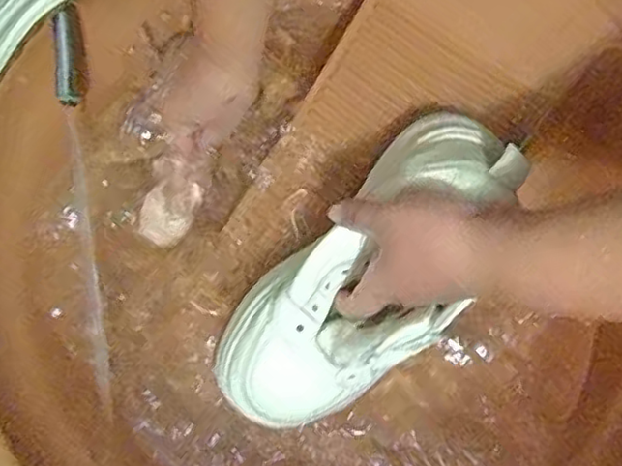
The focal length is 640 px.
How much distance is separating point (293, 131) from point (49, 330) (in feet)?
0.739

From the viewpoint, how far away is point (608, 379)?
41.2 cm

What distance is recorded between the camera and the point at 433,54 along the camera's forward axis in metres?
0.464

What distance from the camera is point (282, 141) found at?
1.586ft

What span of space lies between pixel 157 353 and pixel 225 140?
0.170 metres

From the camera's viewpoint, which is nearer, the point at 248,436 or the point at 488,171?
the point at 488,171

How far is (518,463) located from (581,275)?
0.191 meters

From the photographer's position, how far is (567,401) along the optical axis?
1.378ft

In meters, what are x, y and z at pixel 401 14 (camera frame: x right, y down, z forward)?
(0.065, -0.157, 0.460)

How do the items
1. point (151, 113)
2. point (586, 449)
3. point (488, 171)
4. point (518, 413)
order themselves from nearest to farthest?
point (488, 171)
point (586, 449)
point (518, 413)
point (151, 113)

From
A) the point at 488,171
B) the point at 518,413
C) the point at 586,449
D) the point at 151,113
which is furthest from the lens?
the point at 151,113

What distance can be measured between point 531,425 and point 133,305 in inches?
11.51

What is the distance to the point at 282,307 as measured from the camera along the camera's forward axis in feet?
1.347

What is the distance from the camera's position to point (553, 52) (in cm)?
44.6

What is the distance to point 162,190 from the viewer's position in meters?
0.506

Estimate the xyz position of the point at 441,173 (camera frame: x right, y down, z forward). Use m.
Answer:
(0.074, -0.034, 0.365)

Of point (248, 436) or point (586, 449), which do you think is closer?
point (586, 449)

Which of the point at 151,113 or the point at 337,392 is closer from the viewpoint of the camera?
the point at 337,392

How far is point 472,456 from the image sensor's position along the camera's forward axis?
427 mm

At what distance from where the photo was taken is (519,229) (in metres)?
0.293

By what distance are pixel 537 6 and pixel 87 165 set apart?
13.36 inches

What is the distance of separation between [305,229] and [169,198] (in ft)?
0.376

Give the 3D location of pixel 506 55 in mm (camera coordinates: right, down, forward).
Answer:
(139, -126, 456)
